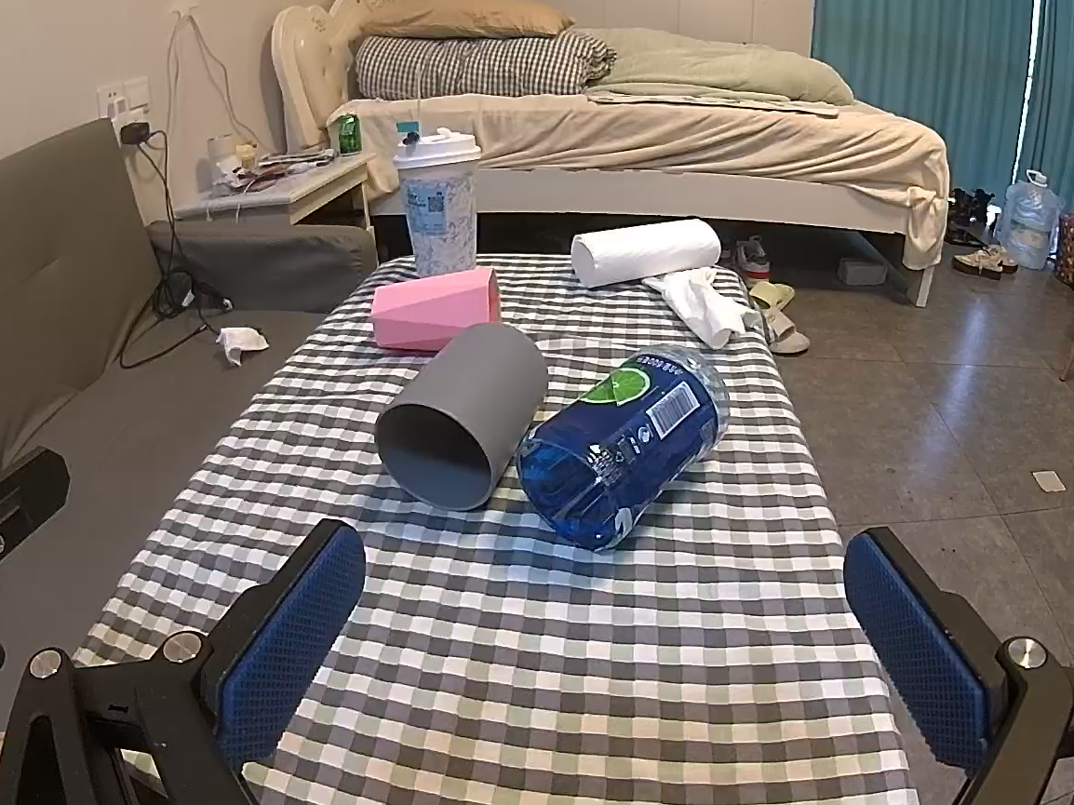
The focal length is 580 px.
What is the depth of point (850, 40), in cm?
268.4
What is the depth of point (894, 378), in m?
1.373
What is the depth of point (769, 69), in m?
1.958
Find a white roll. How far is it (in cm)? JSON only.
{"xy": [657, 248], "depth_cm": 55.4}
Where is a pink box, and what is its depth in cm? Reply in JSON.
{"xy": [424, 312], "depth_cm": 41.6}
